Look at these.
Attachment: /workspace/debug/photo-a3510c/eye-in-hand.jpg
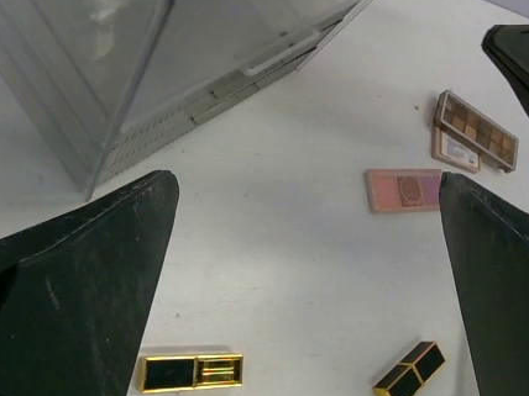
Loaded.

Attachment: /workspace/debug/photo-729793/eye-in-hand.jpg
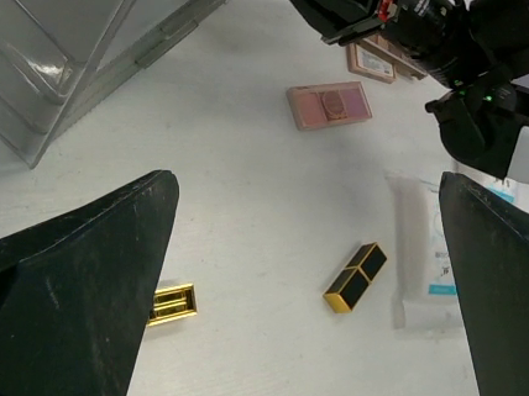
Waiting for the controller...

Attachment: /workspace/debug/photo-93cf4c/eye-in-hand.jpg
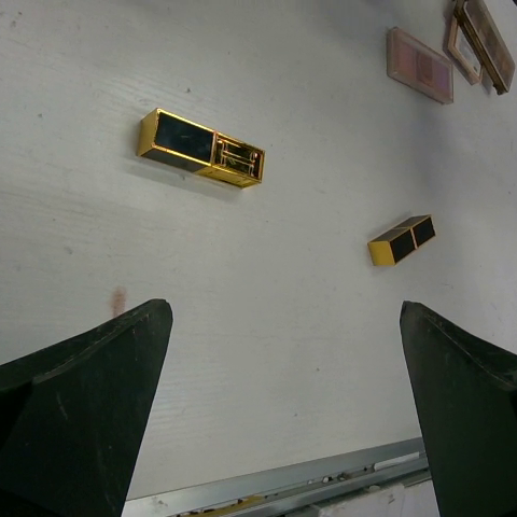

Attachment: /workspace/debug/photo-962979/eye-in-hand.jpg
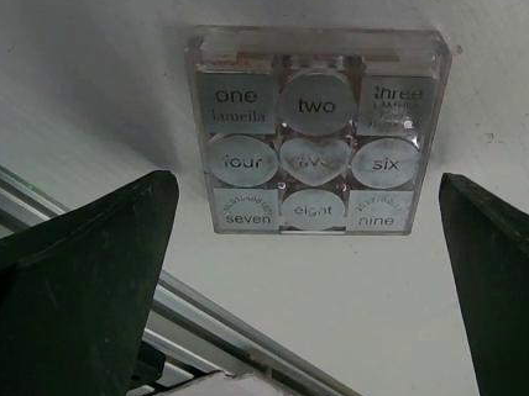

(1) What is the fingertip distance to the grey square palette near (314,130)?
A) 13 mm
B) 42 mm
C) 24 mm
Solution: C)
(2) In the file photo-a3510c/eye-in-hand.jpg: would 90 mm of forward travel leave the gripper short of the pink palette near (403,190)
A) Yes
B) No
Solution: A)
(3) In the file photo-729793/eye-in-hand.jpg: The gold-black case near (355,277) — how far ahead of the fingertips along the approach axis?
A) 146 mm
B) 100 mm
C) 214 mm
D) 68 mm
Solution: B)
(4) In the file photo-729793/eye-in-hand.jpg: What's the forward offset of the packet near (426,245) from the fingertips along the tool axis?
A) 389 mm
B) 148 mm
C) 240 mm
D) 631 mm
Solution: B)
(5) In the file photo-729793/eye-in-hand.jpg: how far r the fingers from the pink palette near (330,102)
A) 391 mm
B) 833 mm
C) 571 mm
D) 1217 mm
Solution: A)
